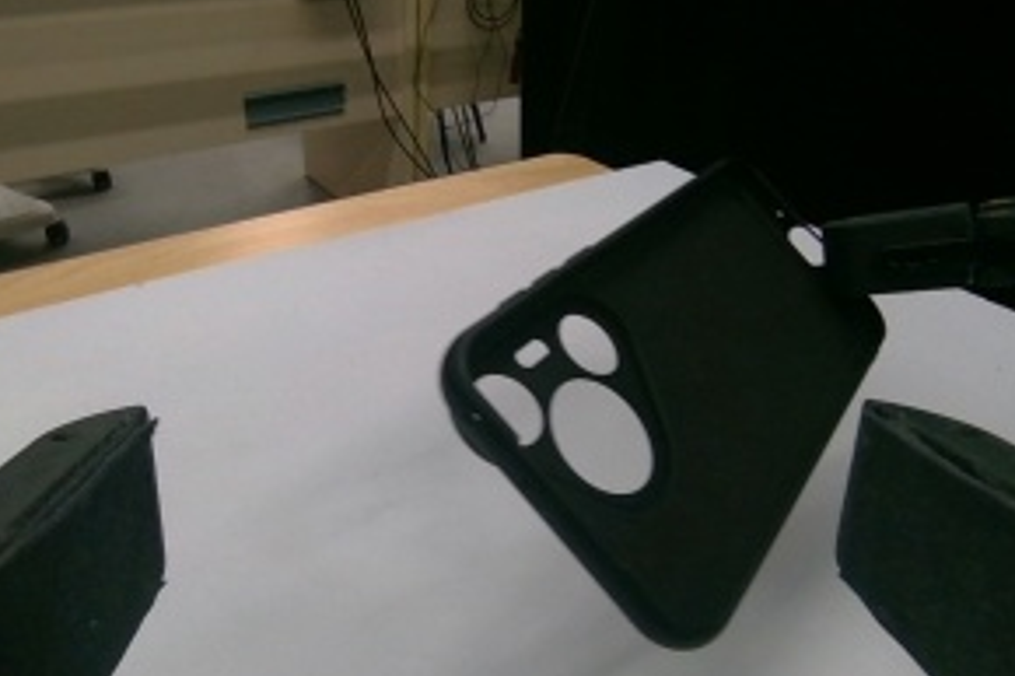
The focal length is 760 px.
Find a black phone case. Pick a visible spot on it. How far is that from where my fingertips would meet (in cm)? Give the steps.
Where the fingertips would meet: pixel (486, 442), depth ≈ 11.4 cm
Black phone case: pixel (670, 422), depth ≈ 18.3 cm
Ahead = object depth - fingertip depth = 18.3 - 11.4 = 6.9 cm
Right of the fingertips ≈ 5.0 cm
Down from the fingertips ≈ 0.0 cm
Distance = sqrt(ahead^2 + right^2 + down^2) = sqrt(6.9^2 + 5.0^2 + 0.0^2) = 8.5 cm
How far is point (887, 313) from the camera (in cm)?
40.4
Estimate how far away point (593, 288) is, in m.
0.193
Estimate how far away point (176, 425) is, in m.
0.322
